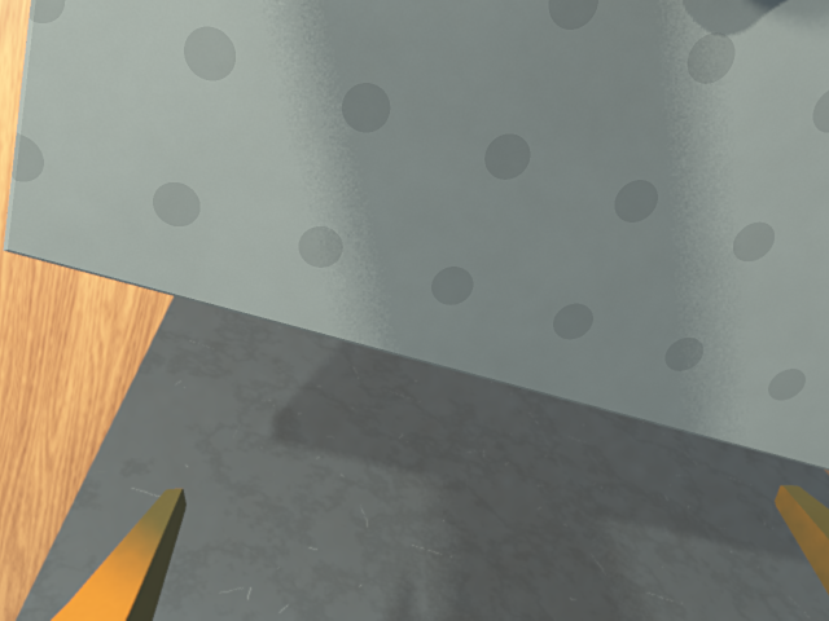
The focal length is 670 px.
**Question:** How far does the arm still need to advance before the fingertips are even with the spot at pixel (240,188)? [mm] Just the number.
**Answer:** 130

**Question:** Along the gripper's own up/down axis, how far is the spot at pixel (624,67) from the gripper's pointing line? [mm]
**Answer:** up: 39

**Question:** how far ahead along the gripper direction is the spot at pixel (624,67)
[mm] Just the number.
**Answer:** 140

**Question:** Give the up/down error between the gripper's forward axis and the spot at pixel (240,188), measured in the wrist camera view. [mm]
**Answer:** up: 5

